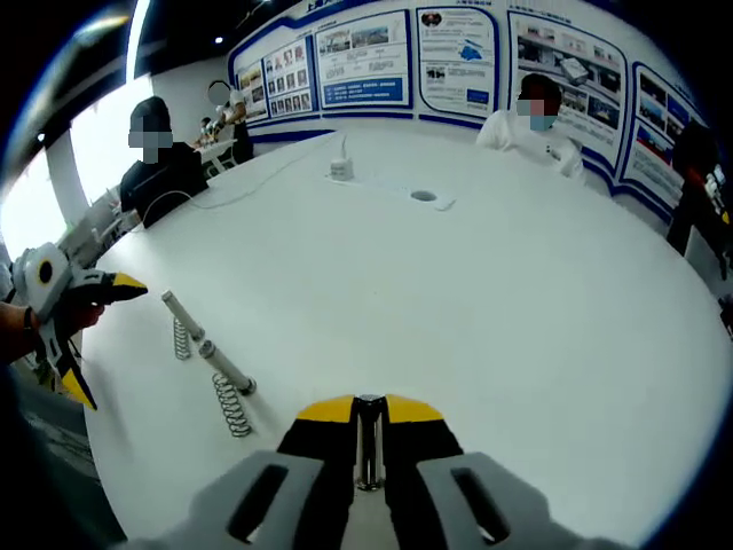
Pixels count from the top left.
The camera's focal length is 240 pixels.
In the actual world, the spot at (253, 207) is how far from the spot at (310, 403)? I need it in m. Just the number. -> 0.361
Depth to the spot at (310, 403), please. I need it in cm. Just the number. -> 14.8
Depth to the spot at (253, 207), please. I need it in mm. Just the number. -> 382
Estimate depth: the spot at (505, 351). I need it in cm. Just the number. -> 16.8
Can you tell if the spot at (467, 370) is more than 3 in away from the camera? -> Yes.
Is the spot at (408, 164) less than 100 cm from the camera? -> Yes.
